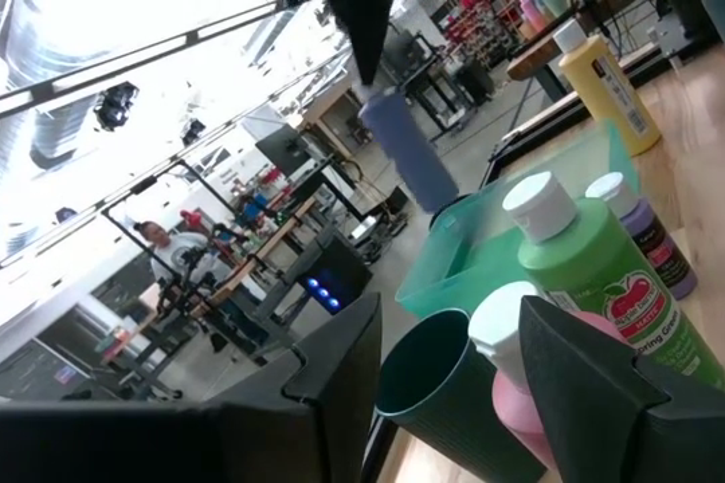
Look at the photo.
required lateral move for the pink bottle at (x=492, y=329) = right
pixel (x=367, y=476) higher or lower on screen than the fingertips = lower
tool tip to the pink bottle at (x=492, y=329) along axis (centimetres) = 1.8
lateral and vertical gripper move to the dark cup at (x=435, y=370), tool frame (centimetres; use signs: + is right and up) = (0.1, -13.3)
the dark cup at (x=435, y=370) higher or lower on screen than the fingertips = lower
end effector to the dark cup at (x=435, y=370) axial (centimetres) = 16.3
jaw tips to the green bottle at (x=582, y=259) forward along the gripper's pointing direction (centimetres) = 7.7
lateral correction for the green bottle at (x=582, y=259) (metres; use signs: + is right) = 0.059
